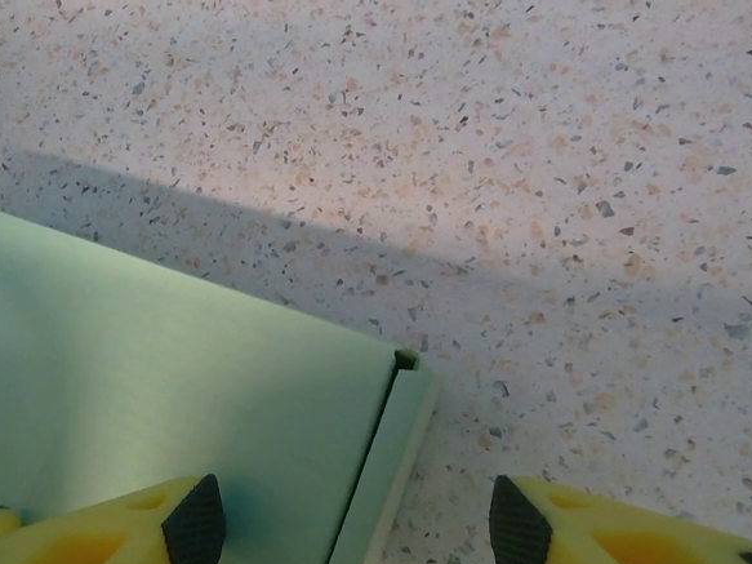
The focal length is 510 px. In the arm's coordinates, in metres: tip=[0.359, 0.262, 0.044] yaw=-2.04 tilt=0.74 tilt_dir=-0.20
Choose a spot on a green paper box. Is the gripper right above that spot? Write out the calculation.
Green paper box: at (101, 374)
Going straight down, the gripper lands at: (355, 502)
Error right in the picture ≈ -0.054 m
Error up in the picture ≈ 0.024 m
Picture right, in the arm's axes = (cos(yaw), sin(yaw)) = (cos(-2.04), sin(-2.04)) = (-0.452, -0.892)
Picture up, in the arm's axes = (-sin(yaw), cos(yaw)) = (0.892, -0.452)
Move = error right × picture right + error up × picture up = -0.054 × (-0.452, -0.892) + 0.024 × (0.892, -0.452) = (0.046, 0.037) m
New position = tip + move = (0.359, 0.262) + (0.046, 0.037) = (0.405, 0.299) m
Distance to move = √(0.046² + 0.037²) = 0.059 m
Lined up (within 0.02 m)? 0.059 ≥ 0.02, so no
